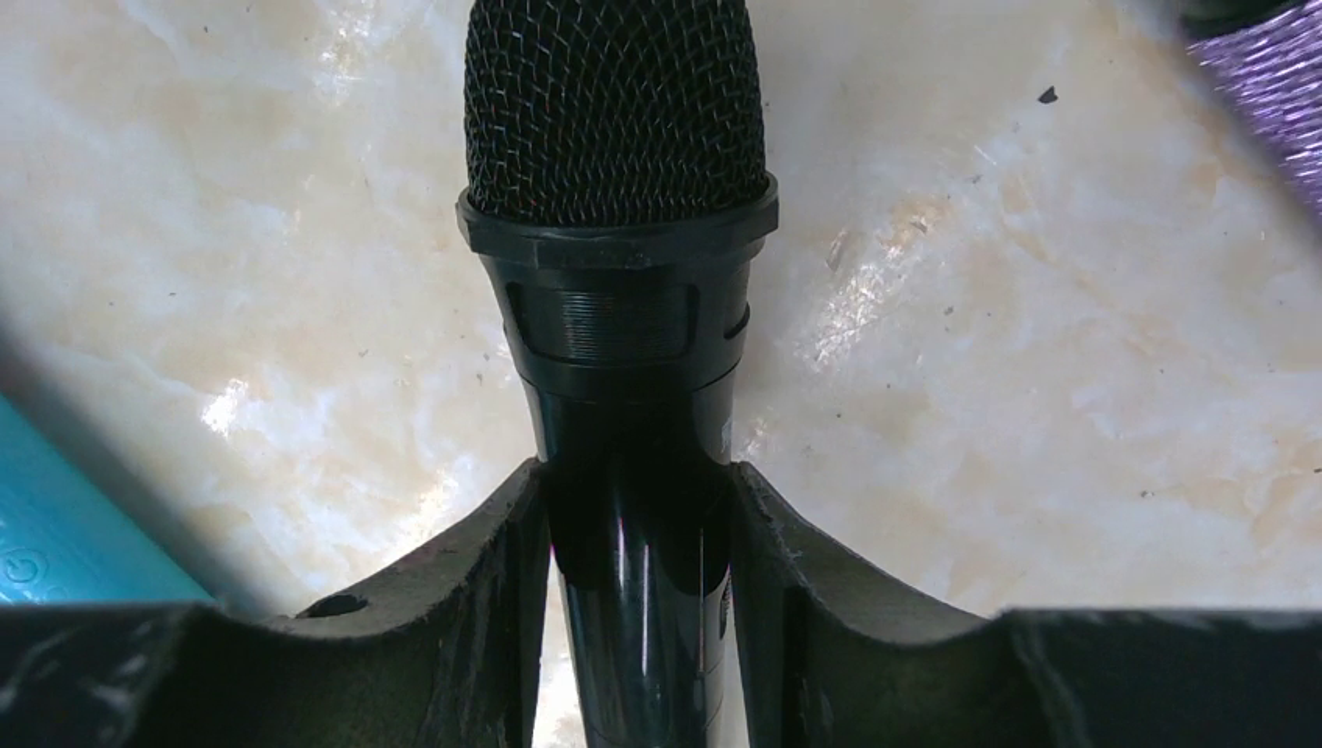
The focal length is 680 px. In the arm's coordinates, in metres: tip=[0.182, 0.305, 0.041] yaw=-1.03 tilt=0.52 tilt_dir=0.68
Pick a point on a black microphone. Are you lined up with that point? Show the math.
Black microphone: pixel (618, 201)
Going straight down, the gripper lands at: (643, 471)
Gap right in the image ≈ -0.001 m
Gap up in the image ≈ 0.060 m
Image right, in the arm's axes = (cos(yaw), sin(yaw)) = (cos(-1.03), sin(-1.03)) = (0.515, -0.857)
Image up, in the arm's axes = (-sin(yaw), cos(yaw)) = (0.857, 0.515)
Move = gap right · image right + gap up · image up = -0.001 · (0.515, -0.857) + 0.060 · (0.857, 0.515) = (0.051, 0.032) m
Goal = tip + move = (0.182, 0.305) + (0.051, 0.032) = (0.233, 0.337) m
Length of the move = √(0.051² + 0.032²) = 0.060 m
Lined up (within 0.02 m)? 0.060 ≥ 0.02, so no
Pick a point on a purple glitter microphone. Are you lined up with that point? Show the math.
Purple glitter microphone: pixel (1255, 45)
Going straight down, the gripper lands at: (643, 471)
Gap right in the image ≈ 0.119 m
Gap up in the image ≈ 0.087 m
Image right, in the arm's axes = (cos(yaw), sin(yaw)) = (cos(-1.03), sin(-1.03)) = (0.515, -0.857)
Image up, in the arm's axes = (-sin(yaw), cos(yaw)) = (0.857, 0.515)
Move = gap right · image right + gap up · image up = 0.119 · (0.515, -0.857) + 0.087 · (0.857, 0.515) = (0.136, -0.057) m
Goal = tip + move = (0.182, 0.305) + (0.136, -0.057) = (0.318, 0.248) m
Length of the move = √(0.136² + (-0.057)²) = 0.147 m
Lined up (within 0.02 m)? 0.147 ≥ 0.02, so no
